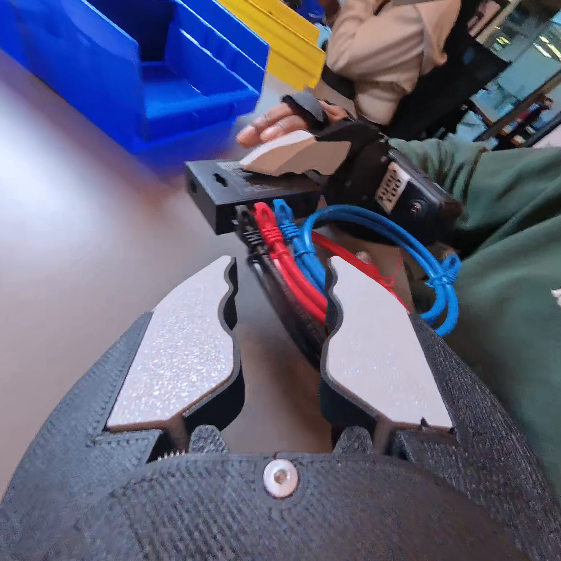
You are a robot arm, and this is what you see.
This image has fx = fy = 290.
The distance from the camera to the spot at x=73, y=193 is 23.9cm.
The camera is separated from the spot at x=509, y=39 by 426.8cm.
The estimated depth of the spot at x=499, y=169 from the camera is 36.1cm.
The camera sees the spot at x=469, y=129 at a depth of 345.1cm.
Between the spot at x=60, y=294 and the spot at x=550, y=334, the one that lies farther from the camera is the spot at x=550, y=334.
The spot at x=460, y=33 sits 87.5cm from the camera.
